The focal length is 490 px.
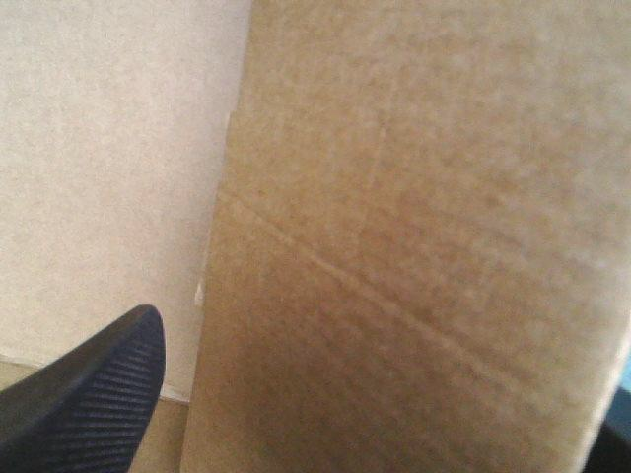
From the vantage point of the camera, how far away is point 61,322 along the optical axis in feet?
0.646

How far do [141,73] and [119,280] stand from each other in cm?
8.1

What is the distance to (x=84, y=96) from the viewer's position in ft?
0.619

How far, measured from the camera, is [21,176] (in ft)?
0.636

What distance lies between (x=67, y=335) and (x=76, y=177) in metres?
0.063

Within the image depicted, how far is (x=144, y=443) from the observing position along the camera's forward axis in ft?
0.628

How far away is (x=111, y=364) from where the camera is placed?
94mm

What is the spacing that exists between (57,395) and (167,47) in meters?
0.140

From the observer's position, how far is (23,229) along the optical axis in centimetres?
19.6

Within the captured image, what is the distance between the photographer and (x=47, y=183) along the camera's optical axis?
0.634 feet

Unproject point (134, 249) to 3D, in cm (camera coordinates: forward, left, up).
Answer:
(19.2, 7.1, -1.4)

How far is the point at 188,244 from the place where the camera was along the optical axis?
190 millimetres

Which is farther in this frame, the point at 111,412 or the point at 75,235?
the point at 75,235

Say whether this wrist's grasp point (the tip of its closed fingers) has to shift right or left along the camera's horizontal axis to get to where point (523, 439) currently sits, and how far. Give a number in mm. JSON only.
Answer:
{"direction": "right", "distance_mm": 28}

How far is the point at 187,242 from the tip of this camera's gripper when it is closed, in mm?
87

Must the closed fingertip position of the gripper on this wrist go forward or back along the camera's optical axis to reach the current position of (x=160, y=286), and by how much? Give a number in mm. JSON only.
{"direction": "forward", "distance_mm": 70}

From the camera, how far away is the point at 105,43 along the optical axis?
18.6 cm

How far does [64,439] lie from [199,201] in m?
0.118

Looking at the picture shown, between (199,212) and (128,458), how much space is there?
0.100 metres

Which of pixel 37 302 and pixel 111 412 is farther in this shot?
pixel 37 302

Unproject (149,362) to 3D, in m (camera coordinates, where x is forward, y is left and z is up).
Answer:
(0.112, 0.038, -0.034)

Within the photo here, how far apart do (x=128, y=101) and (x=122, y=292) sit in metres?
0.075

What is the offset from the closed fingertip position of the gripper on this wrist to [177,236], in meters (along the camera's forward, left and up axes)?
(0.068, 0.054, 0.023)

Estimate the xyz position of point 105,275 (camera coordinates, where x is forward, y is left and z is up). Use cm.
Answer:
(19.4, 8.3, -2.5)

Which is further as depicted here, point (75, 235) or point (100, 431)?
point (75, 235)
